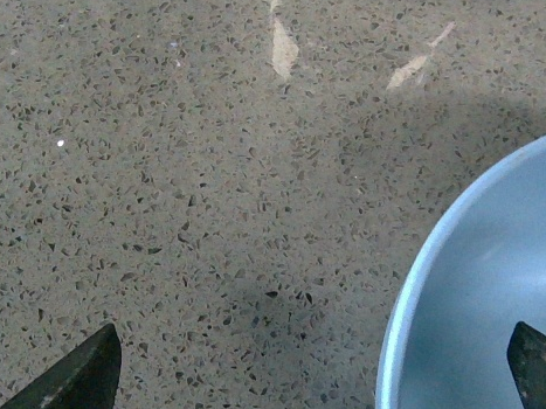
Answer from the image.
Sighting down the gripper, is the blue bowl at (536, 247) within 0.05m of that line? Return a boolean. False
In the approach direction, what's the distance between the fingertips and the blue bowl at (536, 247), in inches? 1.6
